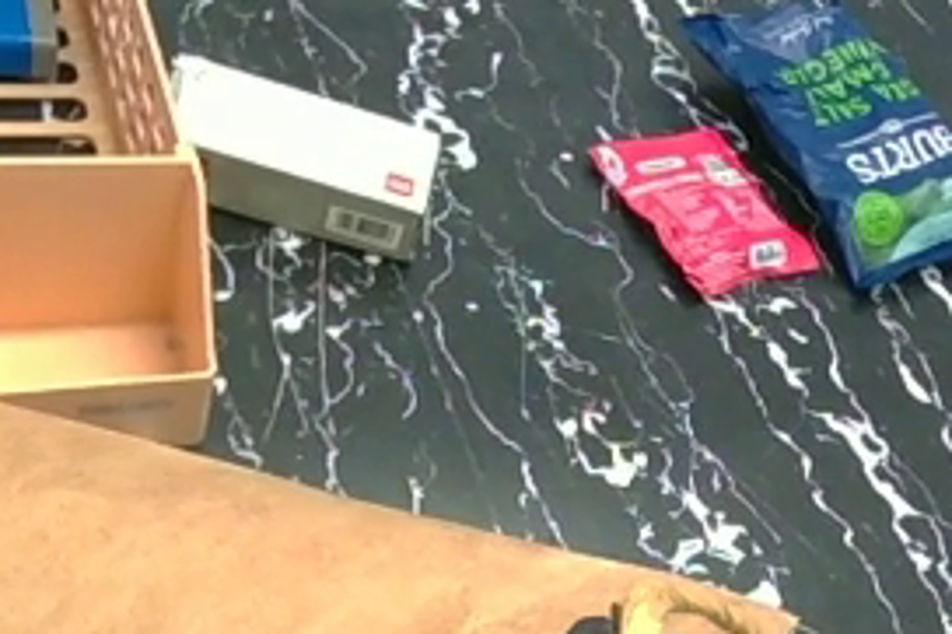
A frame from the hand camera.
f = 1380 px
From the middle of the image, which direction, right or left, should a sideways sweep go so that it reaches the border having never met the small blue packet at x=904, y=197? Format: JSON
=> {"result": "left"}
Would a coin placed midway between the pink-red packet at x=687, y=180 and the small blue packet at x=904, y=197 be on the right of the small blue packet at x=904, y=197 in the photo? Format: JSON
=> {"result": "no"}
